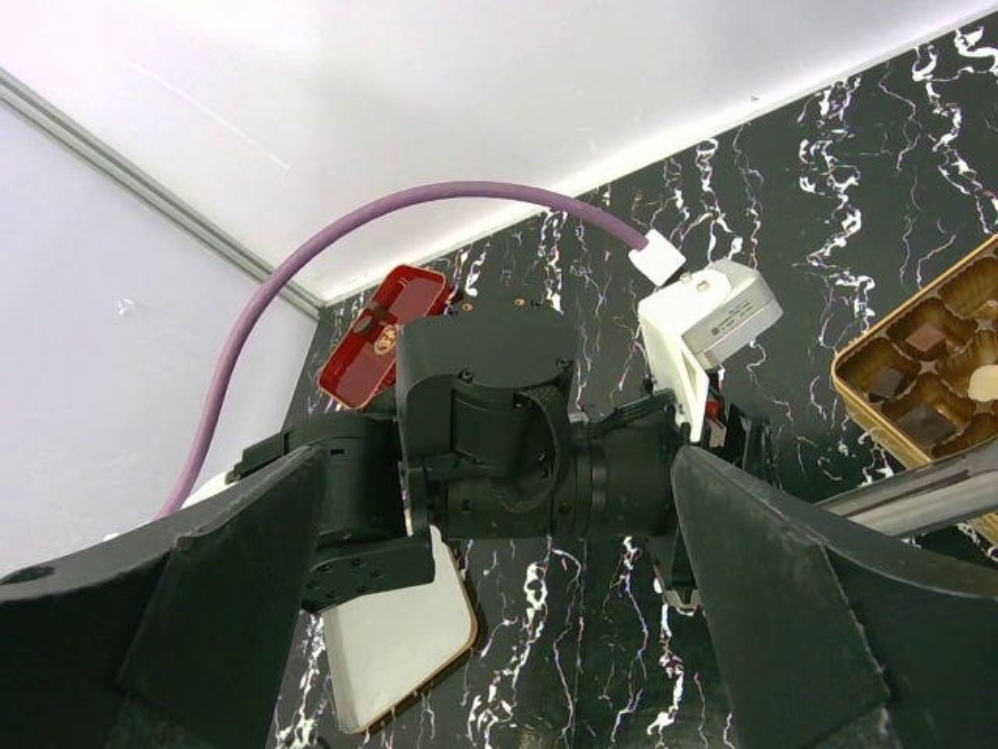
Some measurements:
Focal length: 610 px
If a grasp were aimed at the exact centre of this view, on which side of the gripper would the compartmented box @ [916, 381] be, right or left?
right

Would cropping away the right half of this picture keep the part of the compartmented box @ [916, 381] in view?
no

